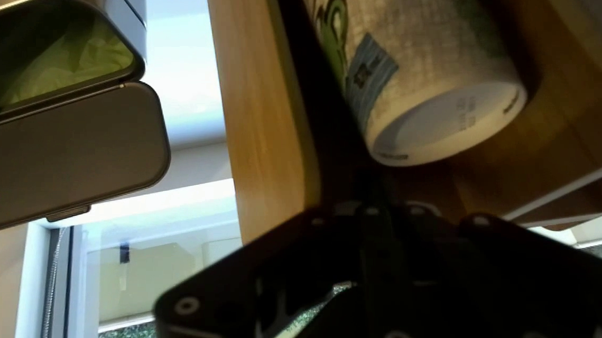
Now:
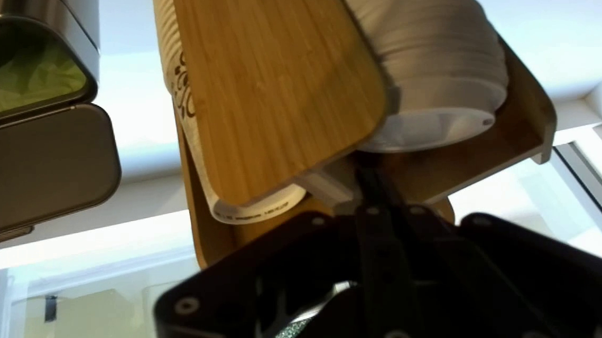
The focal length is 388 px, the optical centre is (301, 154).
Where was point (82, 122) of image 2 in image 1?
[131, 101]
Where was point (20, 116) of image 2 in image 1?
[73, 95]
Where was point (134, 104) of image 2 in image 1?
[187, 72]
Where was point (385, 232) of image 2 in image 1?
on the gripper
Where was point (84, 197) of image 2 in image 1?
[135, 179]
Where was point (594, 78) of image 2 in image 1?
out of view
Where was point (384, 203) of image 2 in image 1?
on the gripper
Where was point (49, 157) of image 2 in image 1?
[101, 137]
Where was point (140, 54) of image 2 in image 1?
[191, 21]
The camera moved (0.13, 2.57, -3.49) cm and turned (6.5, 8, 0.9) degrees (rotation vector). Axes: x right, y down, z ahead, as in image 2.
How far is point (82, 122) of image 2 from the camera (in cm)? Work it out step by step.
In image 1: (131, 101)
Lens distortion: small
With the camera's turn undone = (131, 101) rotated by (-6.5, -8, -0.9) degrees = (63, 146)
Disparity in y = 146 - 122 = 24 px
Pixels from centre = 146 - 154 = -8 px
Depth = (focal length * move down - pixels from centre * move ahead) / disparity = (388 * 2.57 - (-8) * (-3.49)) / 24 = (997.16 - 27.92) / 24 = 969.24 / 24 = 40.4 cm
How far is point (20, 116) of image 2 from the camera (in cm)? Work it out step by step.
In image 1: (73, 95)
Lens distortion: small
With the camera's turn undone = (73, 95) rotated by (-6.5, -8, -0.9) degrees = (-5, 140)
Disparity in x = -5 - 20 = -25 px
Pixels from centre = -5 - 301 = -306 px
Depth = (focal length * move right - pixels from centre * move ahead) / disparity = (388 * 0.13 - (-306) * (-3.49)) / (-25) = (50.44 - 1067.94) / (-25) = -1017.5 / (-25) = 40.7 cm
